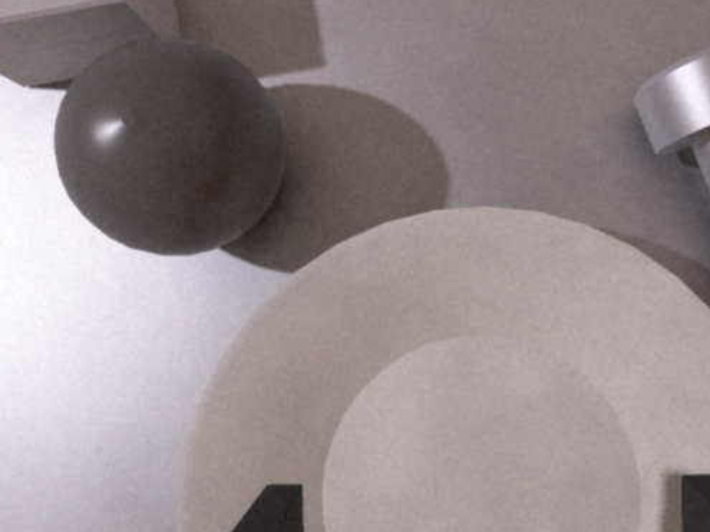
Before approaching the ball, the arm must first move 6.8 cm to the left and 6.8 cm up.
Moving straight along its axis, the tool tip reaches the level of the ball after 4.1 cm.
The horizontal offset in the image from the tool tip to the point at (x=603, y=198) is 4.0 cm to the right.
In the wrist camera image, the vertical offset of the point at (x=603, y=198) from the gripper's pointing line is 5.8 cm up.
